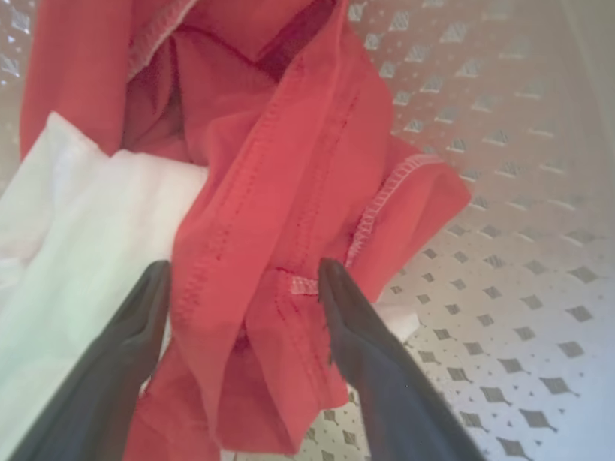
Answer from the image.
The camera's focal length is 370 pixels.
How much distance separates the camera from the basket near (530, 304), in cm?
13.7 centimetres

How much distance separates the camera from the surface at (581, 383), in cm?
12.5 centimetres

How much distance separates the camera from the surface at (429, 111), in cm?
13.0 centimetres

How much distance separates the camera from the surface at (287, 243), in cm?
10.9 centimetres

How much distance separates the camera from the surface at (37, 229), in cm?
10.4 centimetres

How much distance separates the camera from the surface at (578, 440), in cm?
12.1 centimetres

